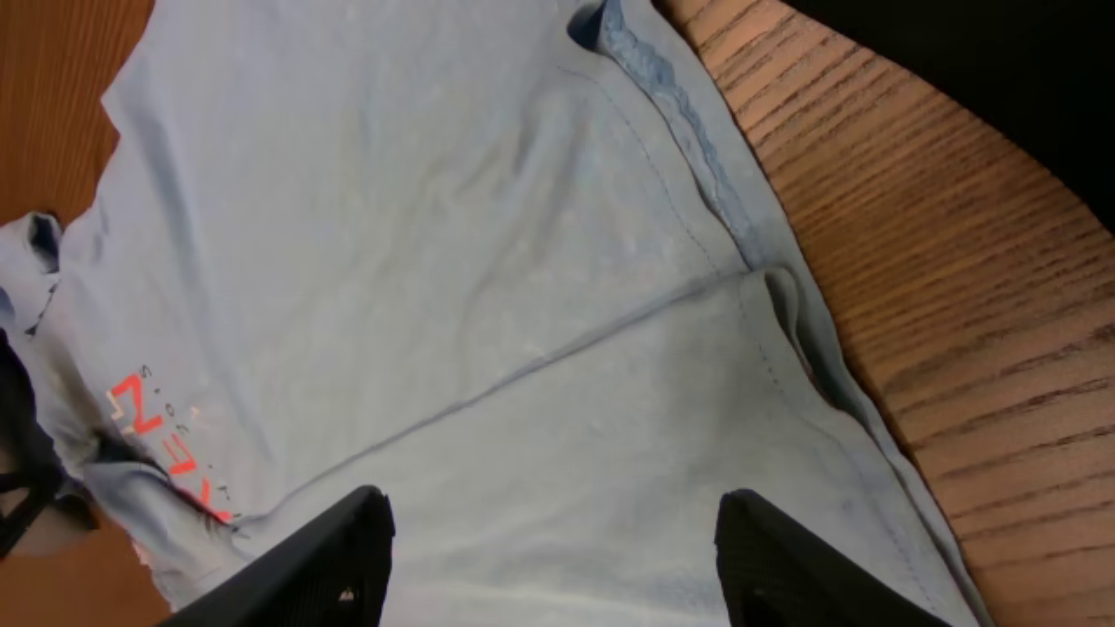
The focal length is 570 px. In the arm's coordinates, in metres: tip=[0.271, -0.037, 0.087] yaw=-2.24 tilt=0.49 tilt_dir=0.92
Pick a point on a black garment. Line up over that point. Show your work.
Black garment: at (1016, 54)
Where the gripper would land: (703, 307)
Gap right in the picture ≈ 0.058 m
Gap up in the picture ≈ 0.070 m
Picture right, in the arm's axes = (cos(yaw), sin(yaw)) = (cos(-2.24), sin(-2.24)) = (-0.620, -0.784)
Picture up, in the arm's axes = (-sin(yaw), cos(yaw)) = (0.784, -0.620)
Move = gap right × picture right + gap up × picture up = 0.058 × (-0.620, -0.784) + 0.070 × (0.784, -0.620) = (0.019, -0.089) m
Target = tip + move = (0.271, -0.037) + (0.019, -0.089) = (0.290, -0.126) m
Distance to move = √(0.019² + (-0.089)²) = 0.091 m
Already lined up (within 0.02 m)? 0.091 ≥ 0.02, so no
